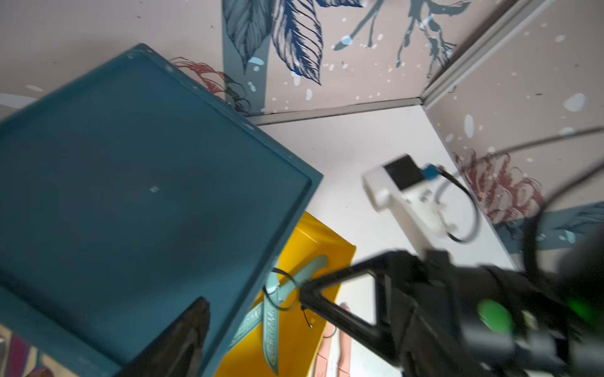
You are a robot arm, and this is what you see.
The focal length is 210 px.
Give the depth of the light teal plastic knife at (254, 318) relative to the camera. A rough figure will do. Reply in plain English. Its depth is about 0.25 m.
